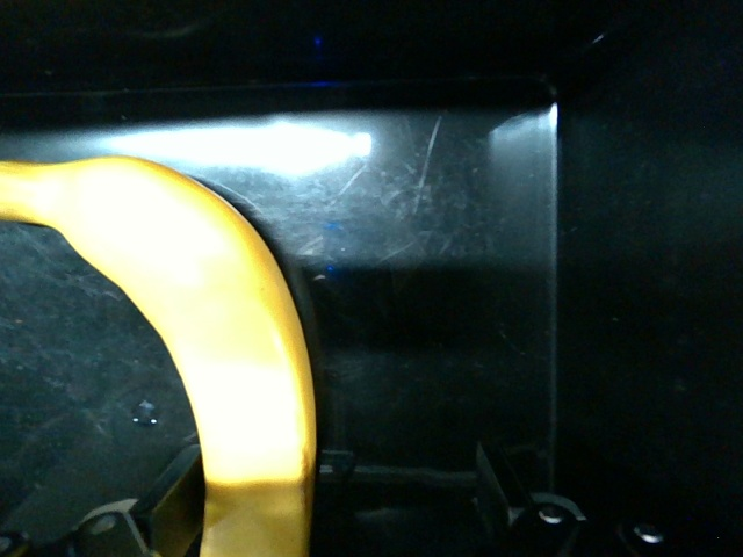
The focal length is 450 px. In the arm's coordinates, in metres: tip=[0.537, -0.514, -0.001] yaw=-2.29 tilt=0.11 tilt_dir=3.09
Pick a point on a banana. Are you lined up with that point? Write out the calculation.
Banana: pixel (164, 237)
Spot straight below the gripper: (346, 452)
Offset right in the image ~ -0.047 m
Offset up in the image ~ 0.082 m
Image right, in the arm's axes = (cos(yaw), sin(yaw)) = (cos(-2.29), sin(-2.29)) = (-0.659, -0.752)
Image up, in the arm's axes = (-sin(yaw), cos(yaw)) = (0.752, -0.659)
Move = offset right * image right + offset up * image up = -0.047 * (-0.659, -0.752) + 0.082 * (0.752, -0.659) = (0.093, -0.019) m
Target = tip + move = (0.537, -0.514) + (0.093, -0.019) = (0.630, -0.533) m
Length of the move = sqrt(0.093**2 + (-0.019)**2) = 0.095 m
Lined up (within 0.02 m)? 0.095 >= 0.02, so no
